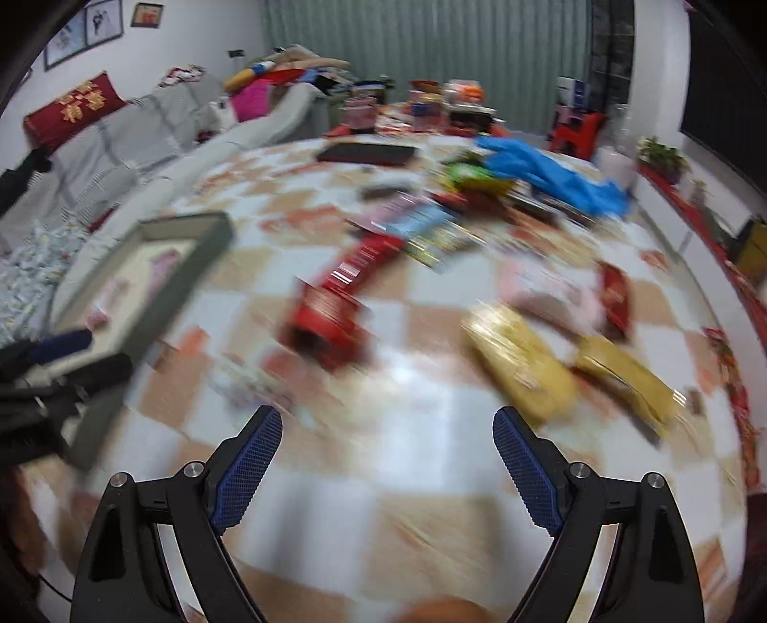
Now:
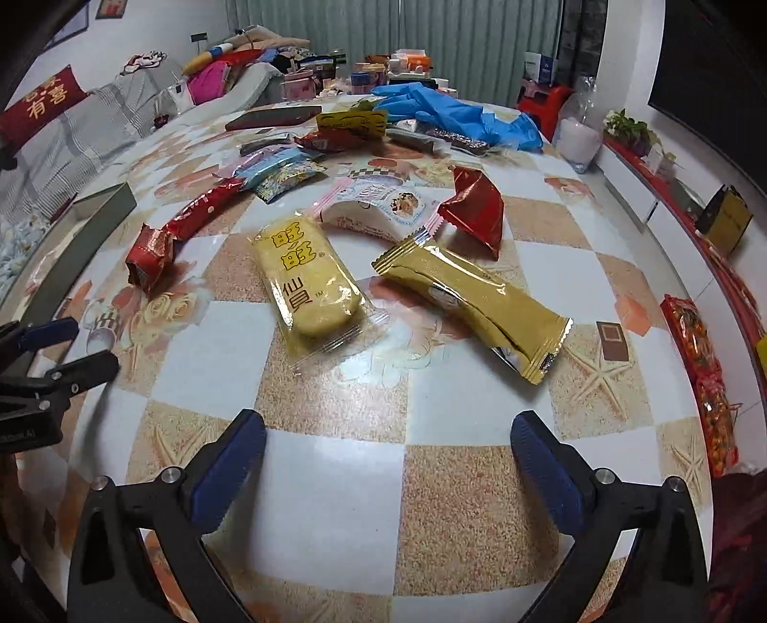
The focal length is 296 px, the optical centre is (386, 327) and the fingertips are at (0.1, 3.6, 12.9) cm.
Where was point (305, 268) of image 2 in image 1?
[538, 365]
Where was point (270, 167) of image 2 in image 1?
[420, 227]
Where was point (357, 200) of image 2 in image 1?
[547, 292]
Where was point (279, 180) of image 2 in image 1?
[440, 247]
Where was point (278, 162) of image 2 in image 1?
[427, 222]
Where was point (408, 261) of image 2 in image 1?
[595, 356]
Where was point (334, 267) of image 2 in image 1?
[556, 363]
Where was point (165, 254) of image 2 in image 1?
[349, 324]
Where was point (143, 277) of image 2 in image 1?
[325, 348]
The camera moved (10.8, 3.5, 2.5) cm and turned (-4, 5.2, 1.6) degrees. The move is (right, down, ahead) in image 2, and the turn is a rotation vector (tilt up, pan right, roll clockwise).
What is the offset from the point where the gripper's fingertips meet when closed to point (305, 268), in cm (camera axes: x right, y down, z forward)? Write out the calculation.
In image 1: (538, 365)
Lens distortion: too large to triangulate
Depth by eye ≈ 13.5 cm
Right of the camera ≈ -3.9 cm
Down from the camera ≈ -2.8 cm
From the fingertips = (right, down, depth) - fingertips = (-3.9, -2.8, 13.5) - (0.1, 3.6, 12.9) = (-4.0, -6.4, 0.6) cm
If I closed now, would that point be between the fingertips? no
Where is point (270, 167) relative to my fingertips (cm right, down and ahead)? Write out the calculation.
In image 1: (420, 227)
Lens distortion: too large to triangulate
Depth by eye ≈ 21.5 cm
Right of the camera ≈ -10.1 cm
Down from the camera ≈ -13.9 cm
From the fingertips = (right, down, depth) - fingertips = (-10.1, -13.9, 21.5) - (0.1, 3.6, 12.9) = (-10.2, -17.5, 8.6) cm
If I closed now, would that point be between the fingertips? no
